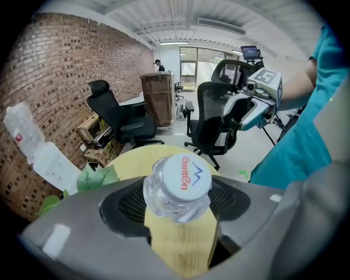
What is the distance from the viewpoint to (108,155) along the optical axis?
1076 mm

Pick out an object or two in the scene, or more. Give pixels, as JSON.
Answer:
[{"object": "white printed cap", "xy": [183, 177]}]

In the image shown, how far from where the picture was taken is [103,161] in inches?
38.56

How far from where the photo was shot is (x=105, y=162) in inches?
39.68
